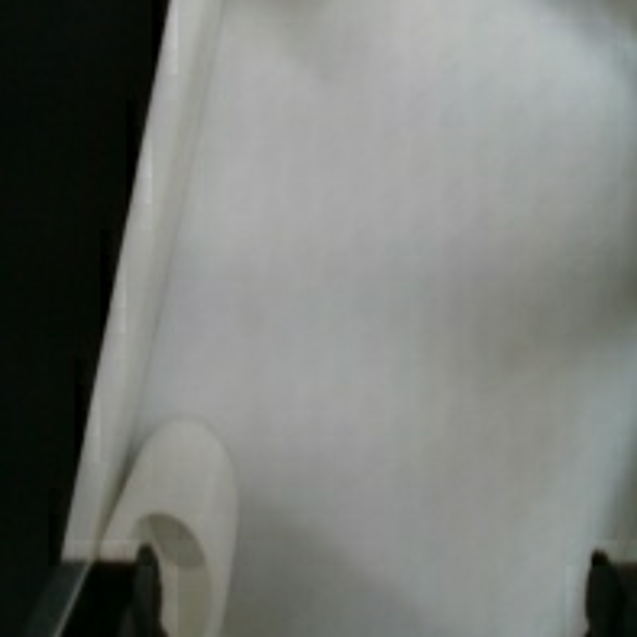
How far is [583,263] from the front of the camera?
0.147m

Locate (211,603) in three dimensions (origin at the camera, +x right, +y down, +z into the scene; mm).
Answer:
(-29, 43, 140)

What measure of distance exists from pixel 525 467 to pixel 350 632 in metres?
0.064

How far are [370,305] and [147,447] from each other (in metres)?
0.069

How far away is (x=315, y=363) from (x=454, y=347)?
0.137ft

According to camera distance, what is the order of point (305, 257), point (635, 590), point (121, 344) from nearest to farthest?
1. point (635, 590)
2. point (121, 344)
3. point (305, 257)

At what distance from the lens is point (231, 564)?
15.3 centimetres

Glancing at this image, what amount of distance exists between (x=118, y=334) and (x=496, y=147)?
0.342 feet

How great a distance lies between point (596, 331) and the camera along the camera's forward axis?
15.0 centimetres

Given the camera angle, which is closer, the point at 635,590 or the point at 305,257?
the point at 635,590

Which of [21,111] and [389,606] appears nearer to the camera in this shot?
[21,111]

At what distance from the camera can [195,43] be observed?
122mm

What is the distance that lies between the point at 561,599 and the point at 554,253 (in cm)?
6.6

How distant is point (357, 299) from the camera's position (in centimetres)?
15.0

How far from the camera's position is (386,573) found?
16.4cm

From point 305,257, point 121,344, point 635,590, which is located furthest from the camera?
point 305,257

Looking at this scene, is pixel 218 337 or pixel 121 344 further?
pixel 218 337

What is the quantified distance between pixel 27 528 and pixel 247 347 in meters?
0.078

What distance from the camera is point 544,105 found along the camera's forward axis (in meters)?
0.140

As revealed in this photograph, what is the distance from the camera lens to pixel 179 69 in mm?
117

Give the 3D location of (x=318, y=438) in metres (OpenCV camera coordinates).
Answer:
(0.000, 0.021, 0.157)

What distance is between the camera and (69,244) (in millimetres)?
149

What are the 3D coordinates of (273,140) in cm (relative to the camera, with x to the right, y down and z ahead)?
(-1.3, -2.8, 14.3)
